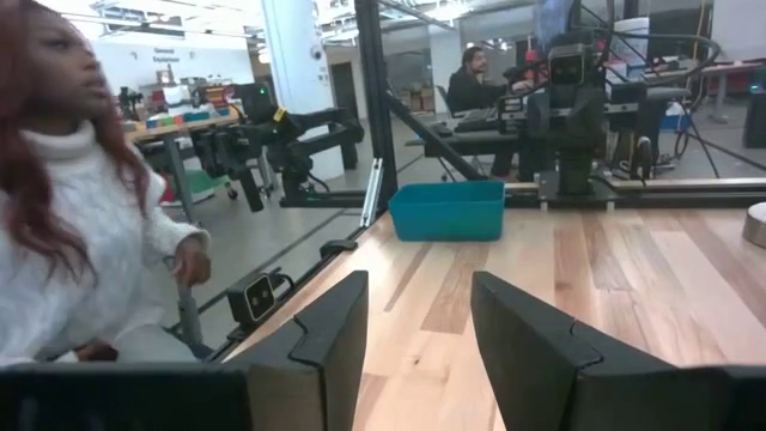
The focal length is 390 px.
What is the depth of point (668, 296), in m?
0.41
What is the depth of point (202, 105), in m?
3.61
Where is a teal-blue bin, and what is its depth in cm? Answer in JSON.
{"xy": [445, 211], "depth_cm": 60.6}
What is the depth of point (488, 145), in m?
1.18
